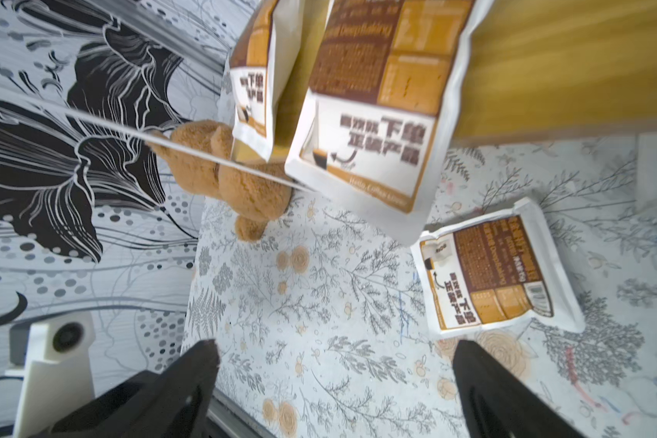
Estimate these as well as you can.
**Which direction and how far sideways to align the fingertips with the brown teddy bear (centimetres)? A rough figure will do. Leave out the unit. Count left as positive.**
11

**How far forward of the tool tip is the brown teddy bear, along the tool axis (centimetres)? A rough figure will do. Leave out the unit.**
27

